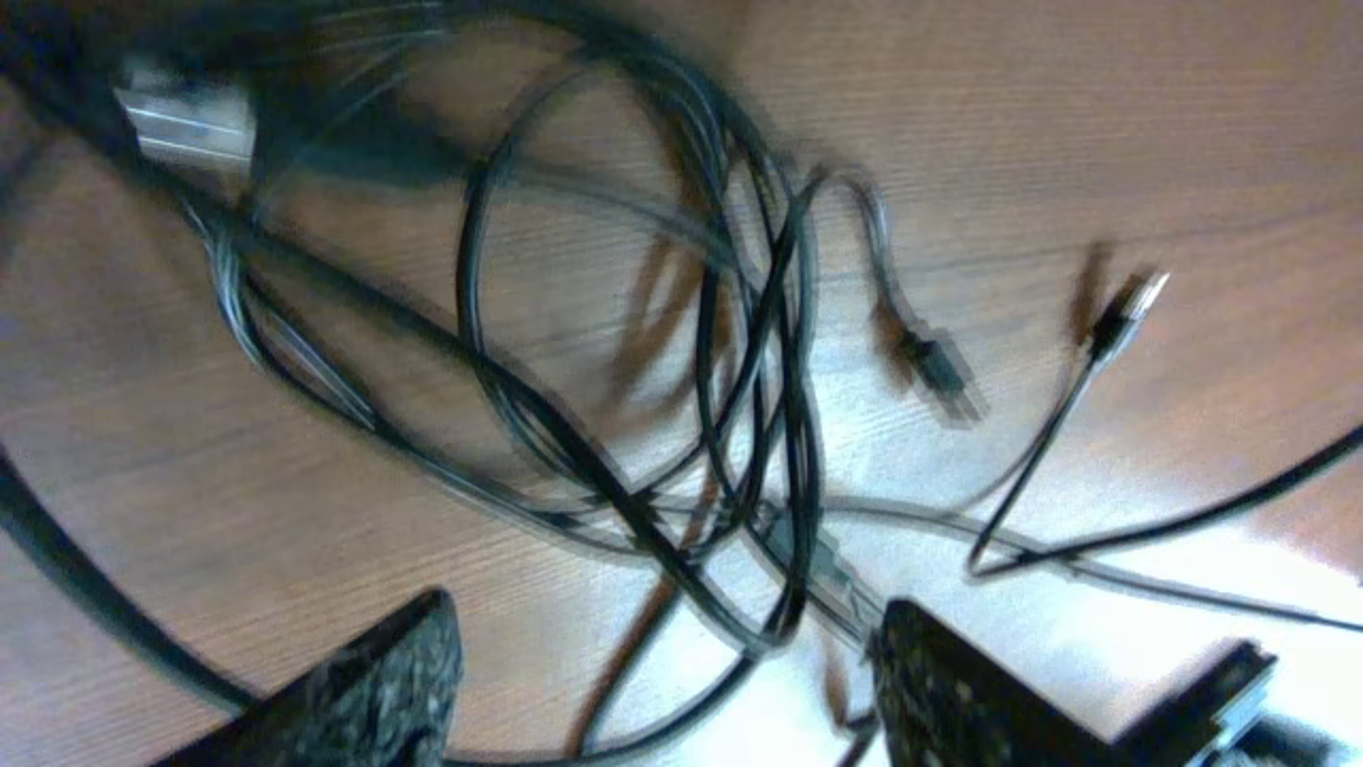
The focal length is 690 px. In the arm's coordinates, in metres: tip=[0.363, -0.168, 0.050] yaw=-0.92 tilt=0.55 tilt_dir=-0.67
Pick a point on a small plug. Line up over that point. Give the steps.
Small plug: at (1129, 307)
Where the gripper would land: (527, 462)
Offset right in the image ≈ 0.228 m
Offset up in the image ≈ 0.010 m
Image right, in the arm's axes = (cos(yaw), sin(yaw)) = (cos(-0.92), sin(-0.92)) = (0.606, -0.796)
Image up, in the arm's axes = (-sin(yaw), cos(yaw)) = (0.796, 0.606)
Move = offset right * image right + offset up * image up = 0.228 * (0.606, -0.796) + 0.010 * (0.796, 0.606) = (0.146, -0.175) m
New position = tip + move = (0.363, -0.168) + (0.146, -0.175) = (0.509, -0.343) m
Distance to move = sqrt(0.146^2 + (-0.175)^2) = 0.228 m
Lined up to begin with (within 0.02 m)? 0.228 >= 0.02, so no
